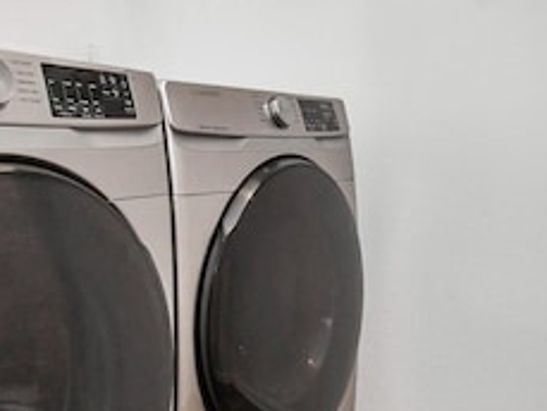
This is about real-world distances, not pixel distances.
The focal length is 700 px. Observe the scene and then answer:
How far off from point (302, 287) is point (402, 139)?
0.59 m

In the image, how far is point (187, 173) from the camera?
1.14 meters

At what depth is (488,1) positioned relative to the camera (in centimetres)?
172

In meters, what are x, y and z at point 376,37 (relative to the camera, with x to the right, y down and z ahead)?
(0.26, -0.45, 1.87)

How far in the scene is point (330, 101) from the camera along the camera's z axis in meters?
1.66

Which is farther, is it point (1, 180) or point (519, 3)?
point (519, 3)

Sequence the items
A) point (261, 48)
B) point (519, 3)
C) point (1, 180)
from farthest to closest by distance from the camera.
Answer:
point (261, 48), point (519, 3), point (1, 180)

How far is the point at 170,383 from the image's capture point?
1.07m

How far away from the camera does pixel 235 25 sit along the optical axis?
2.08 metres

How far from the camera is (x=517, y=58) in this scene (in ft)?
5.56

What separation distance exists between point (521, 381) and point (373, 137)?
0.67 metres

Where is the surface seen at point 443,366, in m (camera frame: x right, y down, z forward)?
(0.41, 0.39, 1.82)

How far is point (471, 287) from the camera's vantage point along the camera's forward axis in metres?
1.78

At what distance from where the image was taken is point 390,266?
1875mm

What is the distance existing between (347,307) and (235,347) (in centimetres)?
42

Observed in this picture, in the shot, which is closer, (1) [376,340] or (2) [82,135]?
(2) [82,135]

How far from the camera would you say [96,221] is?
3.08ft

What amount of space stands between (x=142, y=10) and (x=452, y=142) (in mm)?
1108

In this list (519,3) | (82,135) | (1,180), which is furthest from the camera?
(519,3)

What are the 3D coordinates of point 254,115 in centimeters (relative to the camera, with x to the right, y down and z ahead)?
(-4, -17, 134)

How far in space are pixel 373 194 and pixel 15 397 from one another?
1.22m

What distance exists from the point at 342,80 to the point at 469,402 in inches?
34.2
